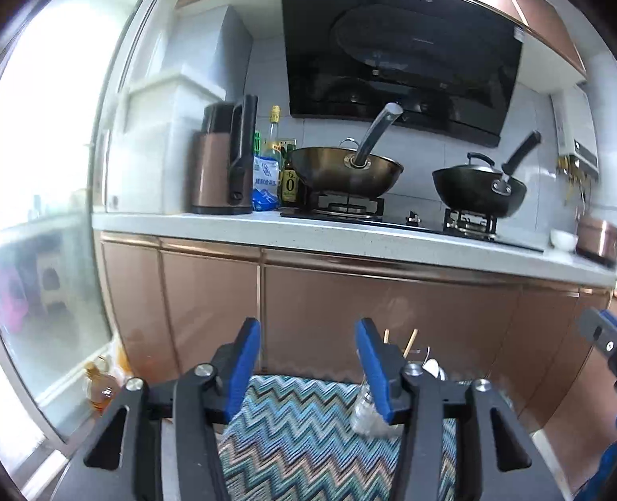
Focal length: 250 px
camera range to the point at 363,149 (mm)	469
the point at 453,98 distance from viewpoint (mm)	674
nearer of the point at 469,323 and the point at 210,319	point at 469,323
foreground pick, the point at 341,429 vs the point at 308,340	point at 341,429
lens-to-point at 233,146 distance (mm)	463
